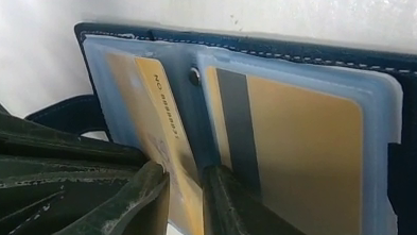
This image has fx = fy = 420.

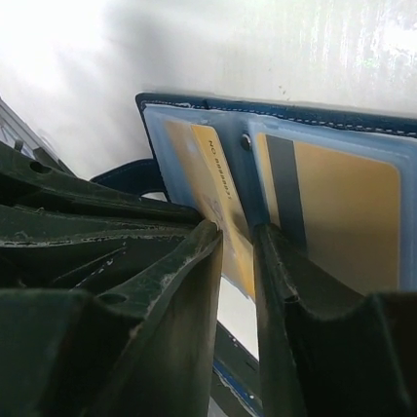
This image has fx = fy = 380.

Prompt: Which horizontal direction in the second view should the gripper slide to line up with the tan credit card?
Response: right

